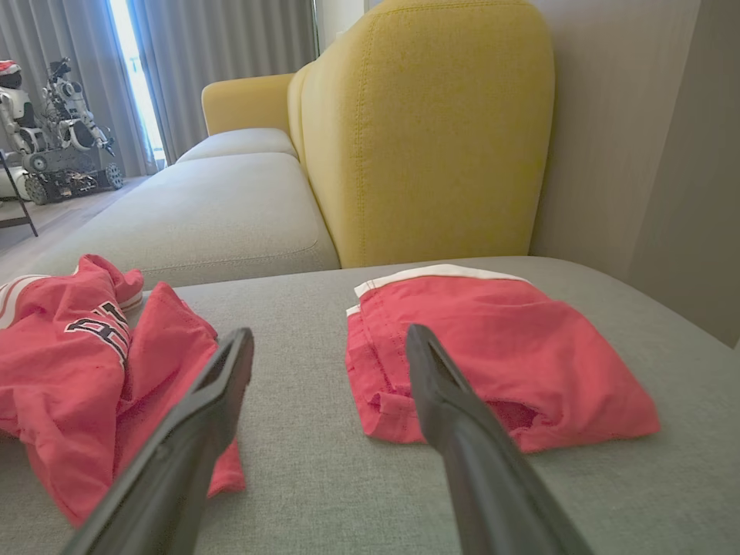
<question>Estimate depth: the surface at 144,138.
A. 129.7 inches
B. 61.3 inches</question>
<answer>A</answer>
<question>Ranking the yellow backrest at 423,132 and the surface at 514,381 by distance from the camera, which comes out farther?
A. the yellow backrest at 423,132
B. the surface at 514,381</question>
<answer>A</answer>
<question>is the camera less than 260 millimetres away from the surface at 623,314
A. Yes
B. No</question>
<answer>B</answer>
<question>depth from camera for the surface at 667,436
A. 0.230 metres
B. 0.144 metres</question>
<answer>A</answer>
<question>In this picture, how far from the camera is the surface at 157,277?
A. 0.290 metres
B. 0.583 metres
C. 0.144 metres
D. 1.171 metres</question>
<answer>B</answer>
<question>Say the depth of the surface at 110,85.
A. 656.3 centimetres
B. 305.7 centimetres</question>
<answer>B</answer>
